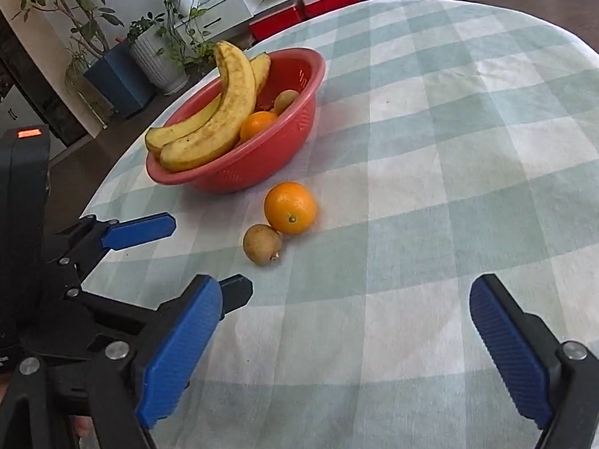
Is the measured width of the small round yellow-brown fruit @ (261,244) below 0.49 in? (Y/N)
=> N
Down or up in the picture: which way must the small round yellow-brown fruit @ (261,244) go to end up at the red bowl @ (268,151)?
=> up
